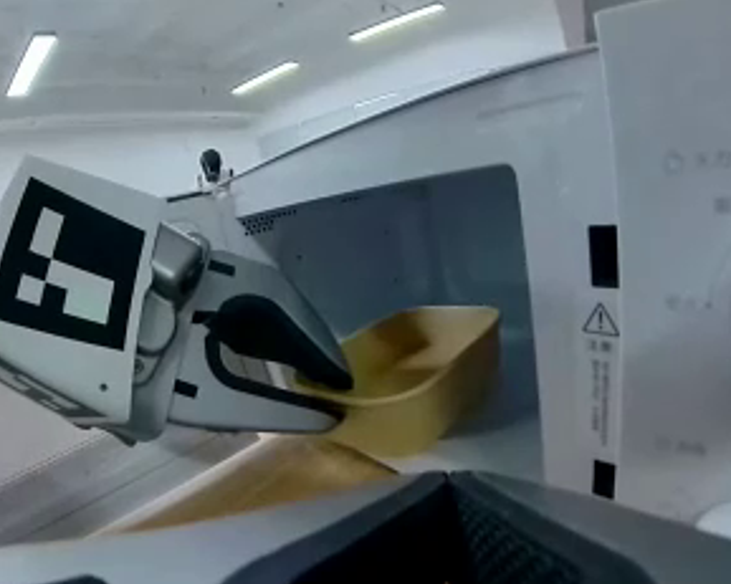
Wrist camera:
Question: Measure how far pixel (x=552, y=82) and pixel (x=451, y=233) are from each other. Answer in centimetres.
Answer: 38.8 centimetres

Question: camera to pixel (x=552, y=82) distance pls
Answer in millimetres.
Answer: 104 millimetres

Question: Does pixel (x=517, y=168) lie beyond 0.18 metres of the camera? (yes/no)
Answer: no

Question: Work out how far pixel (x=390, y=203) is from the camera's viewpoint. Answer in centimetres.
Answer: 46.4 centimetres

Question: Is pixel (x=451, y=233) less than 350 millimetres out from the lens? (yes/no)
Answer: no

